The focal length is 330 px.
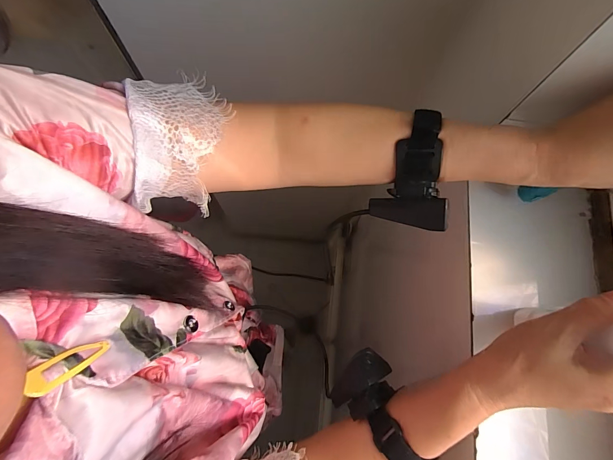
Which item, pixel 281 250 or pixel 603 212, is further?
pixel 281 250

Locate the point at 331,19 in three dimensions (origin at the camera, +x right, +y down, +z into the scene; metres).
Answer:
(0.046, -0.391, 0.613)

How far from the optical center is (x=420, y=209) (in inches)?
11.66

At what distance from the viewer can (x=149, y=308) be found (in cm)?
23.4

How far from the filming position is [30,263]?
16.9 cm

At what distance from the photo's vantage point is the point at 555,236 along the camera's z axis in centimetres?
35.4

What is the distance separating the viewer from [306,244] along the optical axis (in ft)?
4.660

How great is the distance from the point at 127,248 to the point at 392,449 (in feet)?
0.839

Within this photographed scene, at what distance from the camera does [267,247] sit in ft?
4.548

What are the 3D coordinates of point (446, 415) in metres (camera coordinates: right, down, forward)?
(0.107, 0.141, 0.251)

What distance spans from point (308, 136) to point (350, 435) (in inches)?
10.67

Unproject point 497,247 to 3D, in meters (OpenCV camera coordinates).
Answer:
(0.201, 0.018, 0.347)

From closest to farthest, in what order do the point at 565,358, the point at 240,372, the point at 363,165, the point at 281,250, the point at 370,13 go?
the point at 565,358
the point at 363,165
the point at 240,372
the point at 370,13
the point at 281,250

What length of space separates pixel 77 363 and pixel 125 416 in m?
0.039

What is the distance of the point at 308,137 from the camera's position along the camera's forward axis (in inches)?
10.94

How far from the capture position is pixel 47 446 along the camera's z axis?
5.93 inches

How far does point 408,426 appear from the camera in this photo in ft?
0.882

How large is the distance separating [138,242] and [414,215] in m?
0.227

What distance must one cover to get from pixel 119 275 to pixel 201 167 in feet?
0.301

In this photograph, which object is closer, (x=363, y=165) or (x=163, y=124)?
(x=163, y=124)

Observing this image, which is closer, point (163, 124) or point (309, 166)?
point (163, 124)

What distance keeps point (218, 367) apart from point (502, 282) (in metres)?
0.291

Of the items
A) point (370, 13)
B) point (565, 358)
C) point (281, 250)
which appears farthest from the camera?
point (281, 250)
